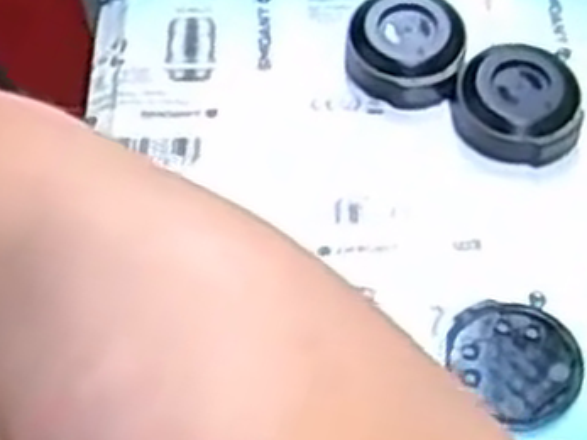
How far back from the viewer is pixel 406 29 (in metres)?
0.312

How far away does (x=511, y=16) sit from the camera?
1.084 ft

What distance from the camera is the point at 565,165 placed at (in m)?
0.297

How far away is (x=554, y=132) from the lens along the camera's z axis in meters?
0.293
